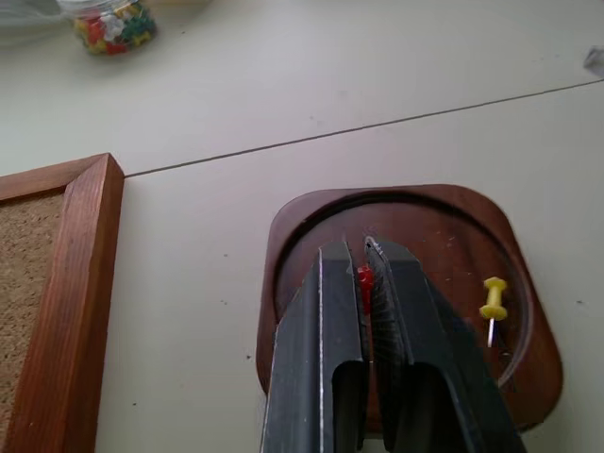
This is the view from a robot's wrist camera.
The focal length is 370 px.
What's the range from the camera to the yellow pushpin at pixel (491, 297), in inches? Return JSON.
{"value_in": 4.9}
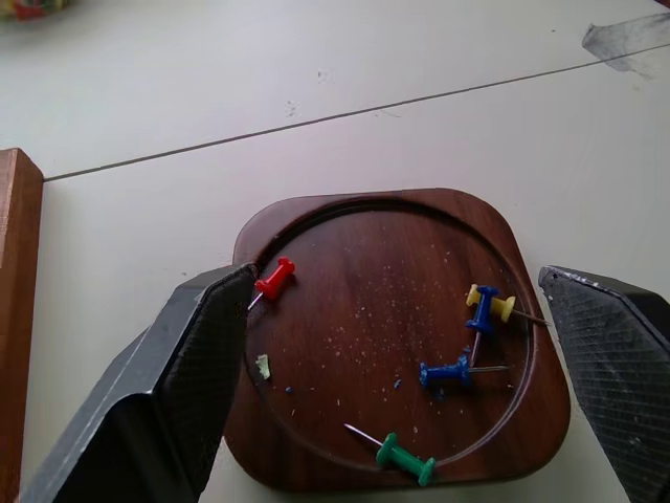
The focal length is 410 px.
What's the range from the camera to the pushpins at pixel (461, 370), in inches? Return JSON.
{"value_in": 5.2}
